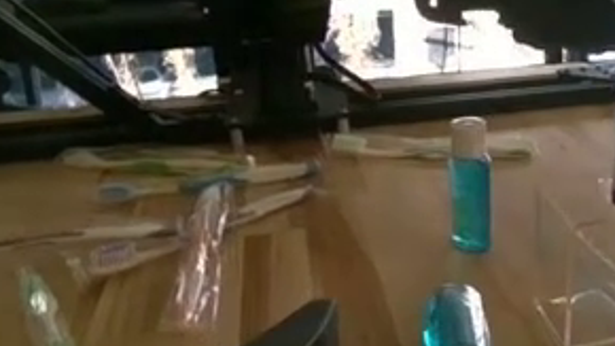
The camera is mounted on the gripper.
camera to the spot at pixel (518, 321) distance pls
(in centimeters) 38.5 centimeters
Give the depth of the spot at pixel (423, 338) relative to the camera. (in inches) 14.7 inches
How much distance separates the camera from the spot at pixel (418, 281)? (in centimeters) 43.9 centimeters
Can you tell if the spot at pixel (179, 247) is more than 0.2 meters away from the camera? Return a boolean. true
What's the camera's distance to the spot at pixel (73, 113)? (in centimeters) 79.7 centimeters
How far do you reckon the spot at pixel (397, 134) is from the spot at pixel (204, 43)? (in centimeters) 56.4 centimeters
